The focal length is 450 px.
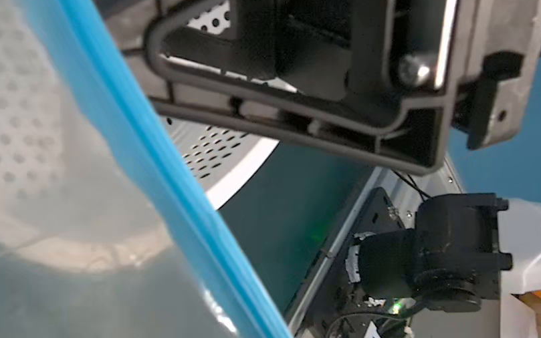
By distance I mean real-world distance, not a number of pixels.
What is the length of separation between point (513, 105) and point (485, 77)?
0.035 ft

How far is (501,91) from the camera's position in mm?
101

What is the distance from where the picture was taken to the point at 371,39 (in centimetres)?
10.1

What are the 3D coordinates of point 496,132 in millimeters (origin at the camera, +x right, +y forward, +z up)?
(55, 108, 8)

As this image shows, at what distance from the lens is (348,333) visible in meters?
0.431

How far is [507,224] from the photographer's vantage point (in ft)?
1.219

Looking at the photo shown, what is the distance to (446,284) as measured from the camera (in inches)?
14.53

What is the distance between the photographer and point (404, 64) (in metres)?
0.098

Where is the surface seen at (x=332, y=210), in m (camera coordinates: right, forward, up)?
(0.065, 0.472, -0.042)

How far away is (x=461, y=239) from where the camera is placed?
0.369m

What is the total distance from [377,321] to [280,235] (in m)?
0.146

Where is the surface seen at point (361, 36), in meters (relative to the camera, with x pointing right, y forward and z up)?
(0.021, 0.103, 0.028)

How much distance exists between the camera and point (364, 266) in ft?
1.431

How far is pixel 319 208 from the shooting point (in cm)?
45.8
